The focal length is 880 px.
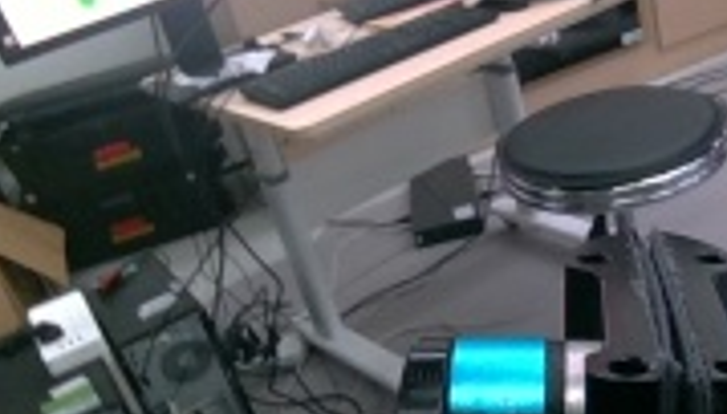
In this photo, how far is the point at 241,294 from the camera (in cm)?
229.4

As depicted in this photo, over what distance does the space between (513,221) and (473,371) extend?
213.6 centimetres

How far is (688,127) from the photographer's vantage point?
3.684 ft

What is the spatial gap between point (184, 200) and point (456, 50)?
1456 millimetres

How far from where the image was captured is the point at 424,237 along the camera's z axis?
7.535ft

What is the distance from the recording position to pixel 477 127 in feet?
6.613

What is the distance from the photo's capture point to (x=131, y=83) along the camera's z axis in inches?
103.34

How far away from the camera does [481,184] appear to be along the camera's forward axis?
2.395 meters

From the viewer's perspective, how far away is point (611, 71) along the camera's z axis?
9.337ft

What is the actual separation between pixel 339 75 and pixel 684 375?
1354 millimetres

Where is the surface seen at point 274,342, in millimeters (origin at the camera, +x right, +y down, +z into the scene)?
(-183, 299, 1996)

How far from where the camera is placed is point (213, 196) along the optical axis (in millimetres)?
2751

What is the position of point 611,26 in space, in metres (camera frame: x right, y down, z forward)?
(0.801, -0.587, 2.796)

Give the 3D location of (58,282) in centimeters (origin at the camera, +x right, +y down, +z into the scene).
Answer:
(-71.3, 18.9, 233.7)

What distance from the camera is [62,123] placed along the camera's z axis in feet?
8.500
